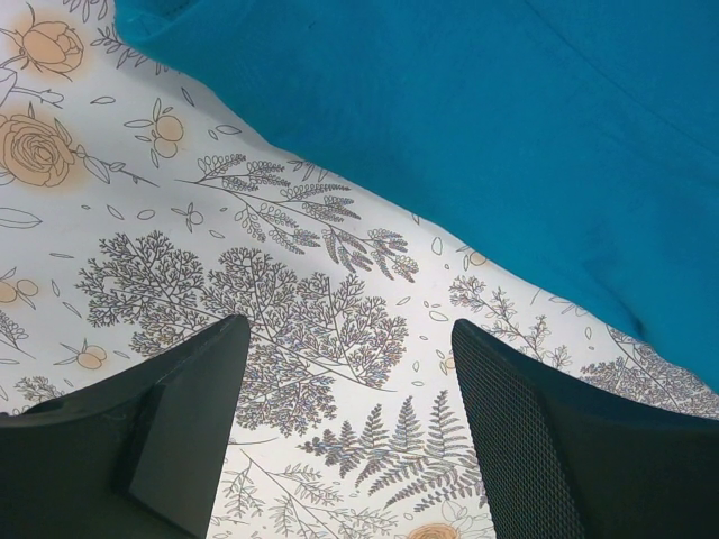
[request] What distance is point (445, 385) from the camera at? Roughly is fine.
[reply] 0.24 m
[request] Any idea how far point (445, 385) is from point (140, 341)? Roughly is fine.
[reply] 0.16 m
[request] In terms of depth, which comes first from the camera: point (140, 341) or point (484, 444)?
[reply] Point (484, 444)
[request] Point (317, 378) is how far from the camera? Roughly is fine.
[reply] 0.23 m
[request] distance camera point (36, 376)
Roughly is fine.
[reply] 0.21 m
[request] Can you tell if point (583, 243) is closer to the camera than point (479, 57)? (Y/N)
[reply] N
[request] Find the real distance, not the image one, between point (484, 444) and point (479, 57). Roughly is fine.
[reply] 0.13 m
